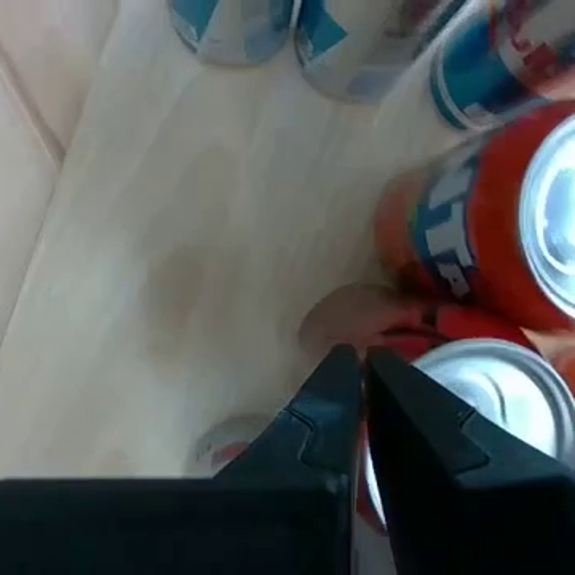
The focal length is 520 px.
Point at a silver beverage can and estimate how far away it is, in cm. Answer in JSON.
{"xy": [487, 369], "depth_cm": 12.1}
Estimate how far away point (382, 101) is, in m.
0.238
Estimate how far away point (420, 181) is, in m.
0.191
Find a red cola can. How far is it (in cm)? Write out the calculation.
Location: (555, 226)
Edges: (549, 104), (549, 331)
Apparent size = 331 − 104 = 227 px
True size ≈ 5.7 cm
Depth = focal length × true size ÷ apparent size = 520 × 5.7 ÷ 227 = 13.1 cm
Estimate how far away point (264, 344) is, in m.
0.237
